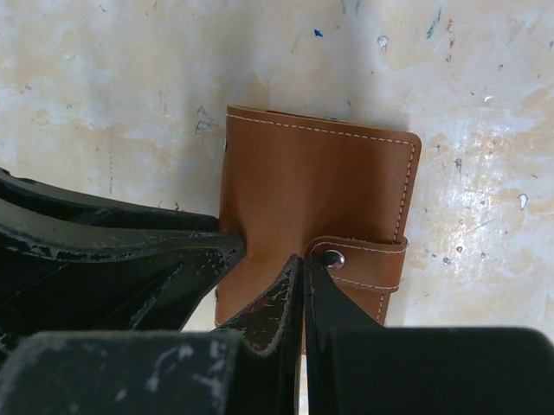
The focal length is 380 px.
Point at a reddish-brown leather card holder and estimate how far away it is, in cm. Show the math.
Pixel: (319, 173)
Edges: (220, 214), (403, 230)
Span in pixels = √((403 - 220)² + (230 - 214)²) = 184 px
Real span ≈ 7.9 cm
Depth = focal length × real span / span in pixels = 380 × 7.9 / 184 = 16.3 cm
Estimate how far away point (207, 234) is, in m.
0.145
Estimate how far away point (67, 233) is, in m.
0.091
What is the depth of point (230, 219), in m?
0.164
